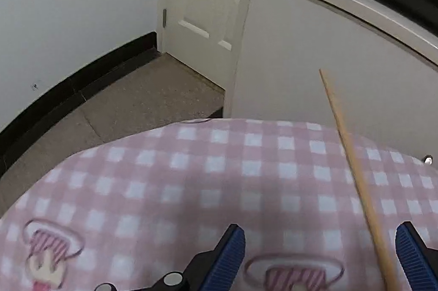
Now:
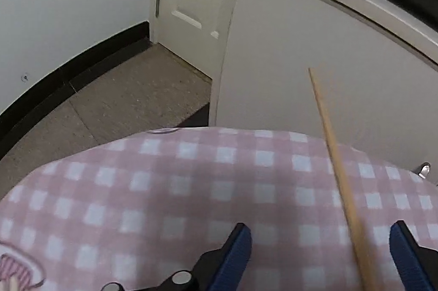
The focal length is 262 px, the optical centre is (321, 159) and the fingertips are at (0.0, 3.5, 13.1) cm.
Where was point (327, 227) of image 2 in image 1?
[341, 198]
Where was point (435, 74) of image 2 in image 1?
[433, 72]
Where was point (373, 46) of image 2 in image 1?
[375, 48]
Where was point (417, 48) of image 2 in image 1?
[415, 49]
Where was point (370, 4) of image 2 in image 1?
[370, 10]
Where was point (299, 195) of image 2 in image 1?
[317, 173]
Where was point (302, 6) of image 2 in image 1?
[309, 14]
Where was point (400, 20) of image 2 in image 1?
[398, 24]
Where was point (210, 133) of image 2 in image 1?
[238, 122]
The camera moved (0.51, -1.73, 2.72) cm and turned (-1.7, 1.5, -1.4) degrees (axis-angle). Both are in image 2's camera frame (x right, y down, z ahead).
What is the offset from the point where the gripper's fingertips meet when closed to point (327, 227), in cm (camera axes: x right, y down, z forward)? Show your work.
Same point in image 1: (341, 198)
Lens distortion: small
Corrected for the turn = (341, 198) rotated by (1.7, -1.5, 1.4) degrees = (333, 190)
Parallax in y = 190 − 227 = -37 px
Pixels from centre = 190 − 159 = 31 px
Depth = (focal length × move down − pixels from centre × move ahead) / parallax = (262 × (-1.73) − 31 × 2.72) / (-37) = (-453.26 − 84.32) / (-37) = -537.58 / (-37) = 14.5 cm
Right of the camera = (x − centre x) × depth / focal length = (327 − 321) × 14.5 / 262 = 0.3 cm
Down from the camera = (y − centre y) × depth / focal length = (227 − 159) × 14.5 / 262 = 3.8 cm
From the fingertips = (right, down, depth) − fingertips = (0.3, 3.8, 14.5) − (0.0, 3.5, 13.1) = (0.3, 0.3, 1.4) cm
Between the fingers? maybe
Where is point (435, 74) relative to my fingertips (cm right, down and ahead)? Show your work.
Same point in image 1: (433, 72)
Lens distortion: too large to triangulate
Estimated depth ≈ 25.0 cm
Right of the camera ≈ 12.2 cm
Down from the camera ≈ -9.2 cm
From the fingertips = (right, down, depth) − fingertips = (12.2, -9.2, 25.0) − (0.0, 3.5, 13.1) = (12.2, -12.7, 11.9) cm
Between the fingers? no
